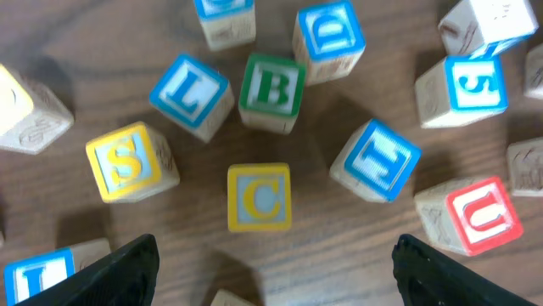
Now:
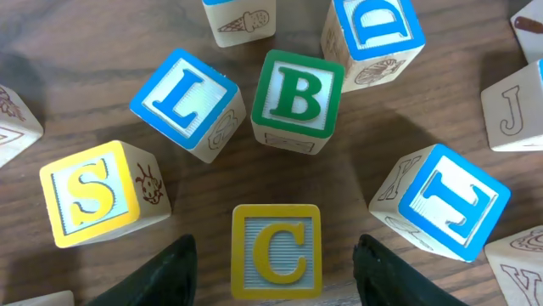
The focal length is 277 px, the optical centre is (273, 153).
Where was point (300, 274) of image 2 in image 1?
[276, 213]
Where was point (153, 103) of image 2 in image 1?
[166, 96]
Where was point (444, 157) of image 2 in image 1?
[376, 130]
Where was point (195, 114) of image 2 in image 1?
[197, 104]
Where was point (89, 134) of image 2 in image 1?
[111, 121]
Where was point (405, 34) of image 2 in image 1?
[350, 42]
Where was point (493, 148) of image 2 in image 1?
[422, 124]
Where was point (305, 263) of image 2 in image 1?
[280, 205]
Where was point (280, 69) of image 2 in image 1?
[259, 69]
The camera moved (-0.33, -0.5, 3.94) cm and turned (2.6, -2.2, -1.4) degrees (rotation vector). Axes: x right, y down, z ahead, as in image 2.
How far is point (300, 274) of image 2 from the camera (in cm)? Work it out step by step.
Same point in image 1: (276, 213)
Lens distortion: small
Without the rotation = (276, 213) rotated by (-2.6, 2.2, 1.4) degrees = (285, 227)
Parallax in y = 227 − 274 = -47 px
Pixels from centre = 227 − 153 = 74 px
Depth = (focal length × move down − pixels from centre × move ahead) ÷ parallax = (277 × (-0.5) − 74 × 3.94) ÷ (-47) = (-138.5 − 291.56) ÷ (-47) = -430.06 ÷ (-47) = 9.2 cm
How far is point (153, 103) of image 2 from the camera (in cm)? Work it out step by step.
Same point in image 1: (166, 96)
Lens distortion: small
Without the rotation = (166, 96) rotated by (-2.6, 2.2, 1.4) degrees = (180, 107)
Parallax in x = 180 − 153 = 27 px
Pixels from centre = 180 − 273 = -93 px
Depth = (focal length × move right − pixels from centre × move ahead) ÷ parallax = (277 × (-0.33) − (-93) × 3.94) ÷ 27 = (-91.41 − (-366.42)) ÷ 27 = 275.01 ÷ 27 = 10.2 cm
